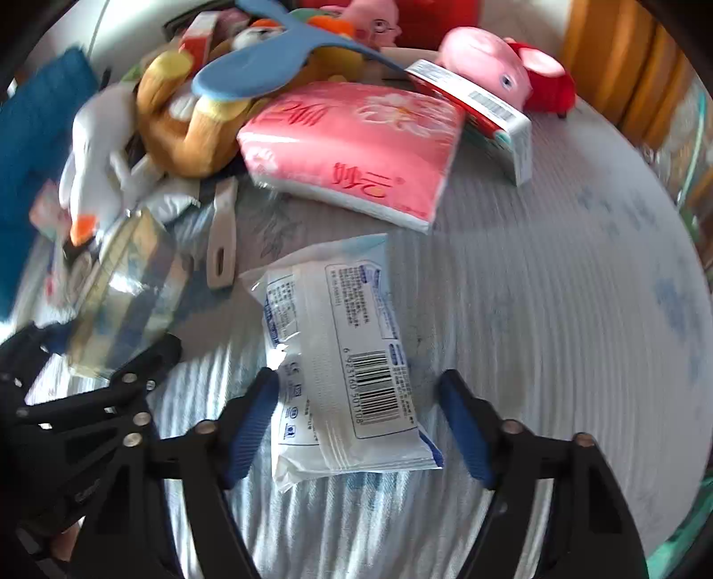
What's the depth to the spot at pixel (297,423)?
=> About 107 mm.
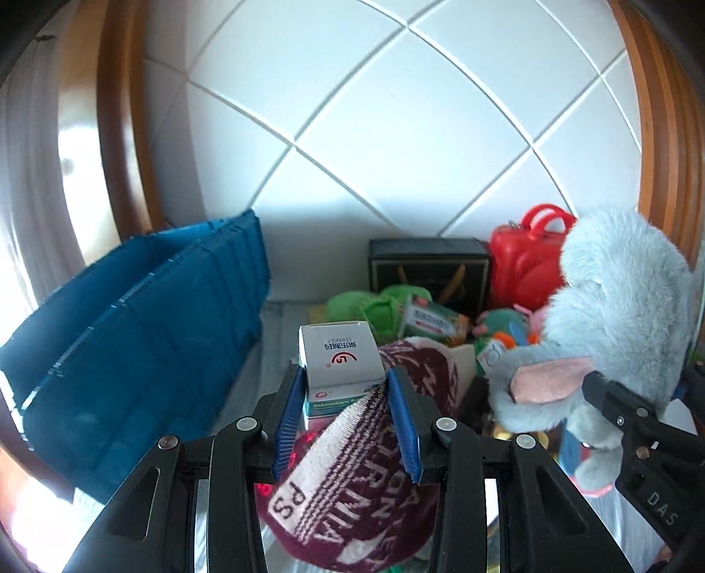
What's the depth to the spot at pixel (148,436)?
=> About 228 mm.
